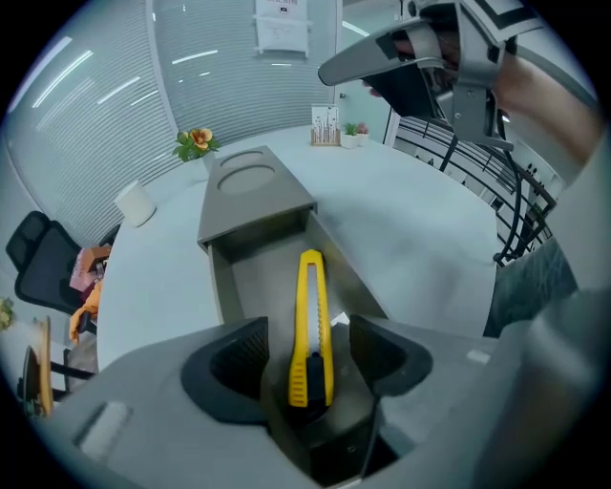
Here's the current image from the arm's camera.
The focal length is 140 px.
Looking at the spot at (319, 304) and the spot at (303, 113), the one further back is the spot at (303, 113).
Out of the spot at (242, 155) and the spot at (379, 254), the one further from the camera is the spot at (242, 155).
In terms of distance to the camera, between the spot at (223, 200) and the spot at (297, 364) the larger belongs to the spot at (223, 200).
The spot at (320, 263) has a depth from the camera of 6 inches.
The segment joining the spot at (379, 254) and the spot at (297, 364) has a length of 6 inches.
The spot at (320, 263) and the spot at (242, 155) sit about 10 inches from each other.
